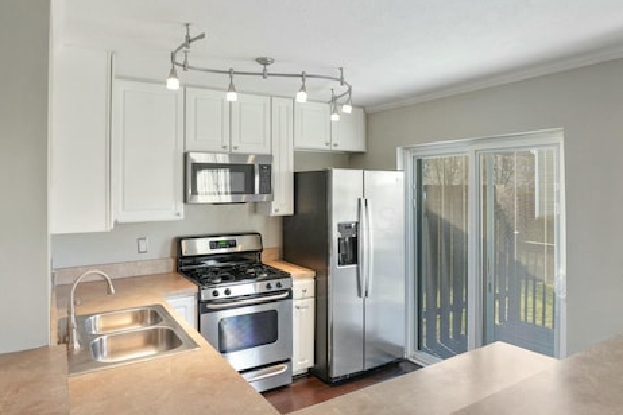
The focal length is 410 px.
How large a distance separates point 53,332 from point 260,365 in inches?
65.6

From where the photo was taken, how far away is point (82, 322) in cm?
214

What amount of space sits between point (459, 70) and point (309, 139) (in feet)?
4.63

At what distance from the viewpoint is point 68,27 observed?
2.07 metres

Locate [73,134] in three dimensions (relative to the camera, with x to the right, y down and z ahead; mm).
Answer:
(-1261, -387, 2193)

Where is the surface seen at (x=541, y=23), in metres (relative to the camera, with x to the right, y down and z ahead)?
(1.11, -0.89, 2.04)

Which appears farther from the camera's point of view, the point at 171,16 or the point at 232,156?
the point at 232,156

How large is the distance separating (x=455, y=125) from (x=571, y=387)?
8.60ft

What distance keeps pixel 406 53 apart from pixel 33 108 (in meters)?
1.93

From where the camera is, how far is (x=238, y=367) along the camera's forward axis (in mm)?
3012

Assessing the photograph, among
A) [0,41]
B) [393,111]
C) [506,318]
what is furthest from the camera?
[393,111]

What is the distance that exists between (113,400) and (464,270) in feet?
9.48

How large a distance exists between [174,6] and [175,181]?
1508 millimetres

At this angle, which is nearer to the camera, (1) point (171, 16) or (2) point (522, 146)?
(1) point (171, 16)

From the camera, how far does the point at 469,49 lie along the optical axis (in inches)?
94.8

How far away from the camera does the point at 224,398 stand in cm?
132

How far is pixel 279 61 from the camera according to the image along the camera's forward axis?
2599 millimetres

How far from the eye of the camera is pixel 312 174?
11.3 ft

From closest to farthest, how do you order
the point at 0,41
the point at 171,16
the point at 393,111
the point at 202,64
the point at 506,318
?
the point at 0,41 → the point at 171,16 → the point at 202,64 → the point at 506,318 → the point at 393,111

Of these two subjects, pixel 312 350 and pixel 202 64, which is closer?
pixel 202 64

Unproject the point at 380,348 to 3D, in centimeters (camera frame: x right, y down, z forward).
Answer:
(61, 123, 359)

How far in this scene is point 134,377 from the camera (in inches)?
58.3

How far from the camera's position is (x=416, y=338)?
392 cm
